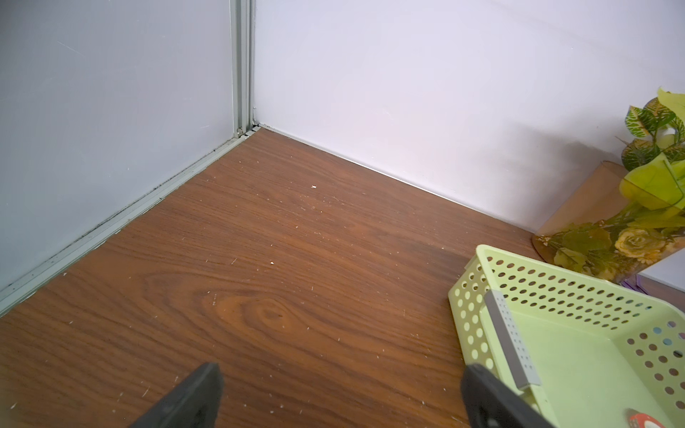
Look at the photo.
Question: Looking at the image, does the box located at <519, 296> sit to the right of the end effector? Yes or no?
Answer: yes

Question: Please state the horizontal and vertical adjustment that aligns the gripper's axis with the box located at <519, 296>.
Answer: right by 24.1 centimetres / down by 13.3 centimetres

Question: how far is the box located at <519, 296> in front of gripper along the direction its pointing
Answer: around 19.2 centimetres

